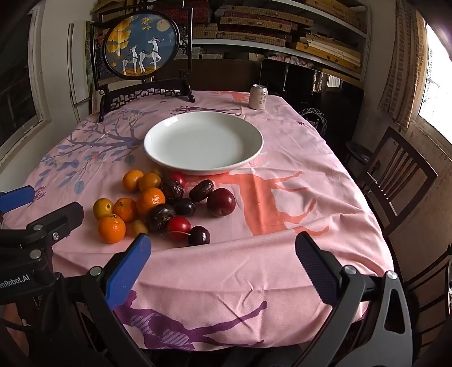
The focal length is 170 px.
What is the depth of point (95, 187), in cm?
26.6
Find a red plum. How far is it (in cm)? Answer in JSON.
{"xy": [221, 202], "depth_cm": 23.0}
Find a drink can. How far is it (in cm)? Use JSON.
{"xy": [258, 97], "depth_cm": 55.7}
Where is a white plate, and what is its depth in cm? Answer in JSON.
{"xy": [249, 132], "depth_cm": 39.5}
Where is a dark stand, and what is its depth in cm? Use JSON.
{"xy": [141, 47], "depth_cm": 44.3}
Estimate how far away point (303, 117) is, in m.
1.209
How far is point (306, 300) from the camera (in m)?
0.151
